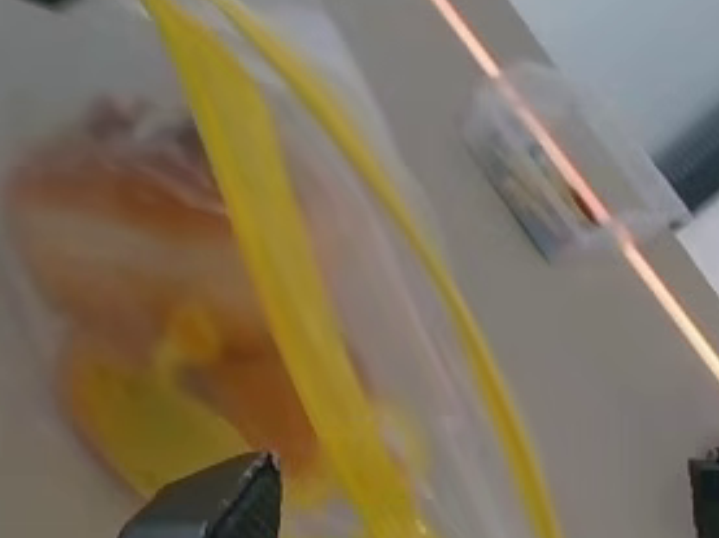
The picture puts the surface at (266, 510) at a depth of 9.0 centimetres.
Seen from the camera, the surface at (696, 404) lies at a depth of 52.1 centimetres.
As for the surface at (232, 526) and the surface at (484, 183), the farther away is the surface at (484, 183).
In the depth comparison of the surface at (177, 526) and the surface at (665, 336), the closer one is the surface at (177, 526).
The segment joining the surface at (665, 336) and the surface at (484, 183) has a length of 14.2 centimetres.
